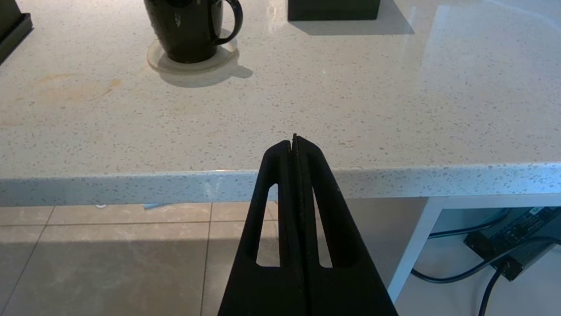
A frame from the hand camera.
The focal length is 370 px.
How far does pixel x=11, y=219 lie from the point of view of this shot, in m? No need to be exact.
Answer:
1.25
whats closer to the camera pixel x=543, y=93 or pixel x=39, y=178
Answer:
pixel x=39, y=178
Report the depth value at pixel x=5, y=252. Report lengths in m. No need to be exact.
Answer:
1.16
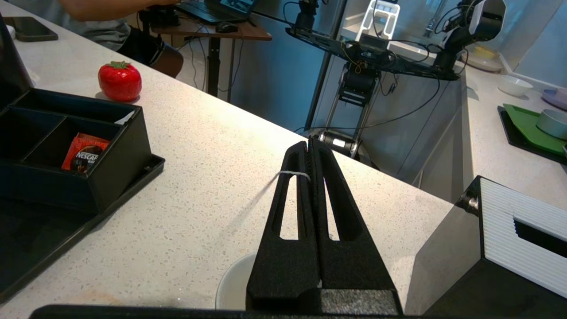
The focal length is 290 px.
How far does pixel x=312, y=78 lie from the point of view of this shot, in m? No need to be exact.
Answer:
1.65
whats closer to the camera pixel x=350, y=94 or pixel x=437, y=303
Answer:
pixel x=437, y=303
Report the depth value at pixel x=69, y=15. Report lengths in m. No need to be exact.
Answer:
0.91
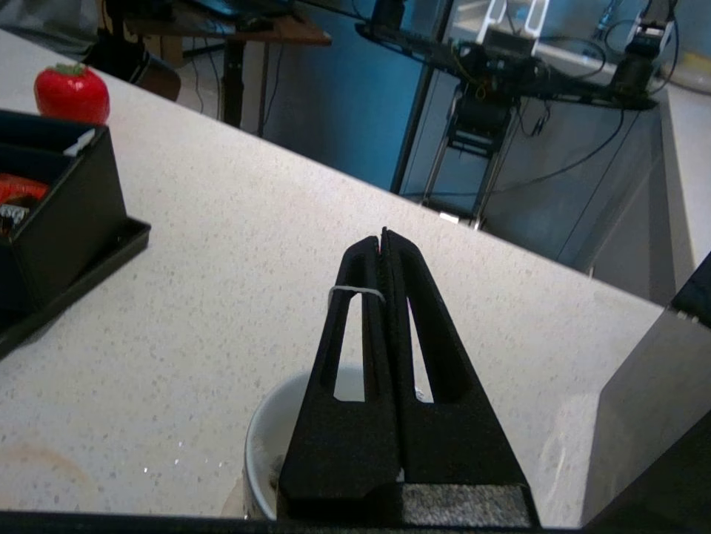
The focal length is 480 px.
How far does pixel x=664, y=49 lie from the point of view of this shot, in m? No need to be exact.
Answer:
1.23
whats closer to the camera pixel x=286, y=329 or pixel x=678, y=107
Answer:
pixel x=286, y=329
Report the depth value at pixel x=238, y=502. Report lengths in m. No need to be exact.
Answer:
0.25
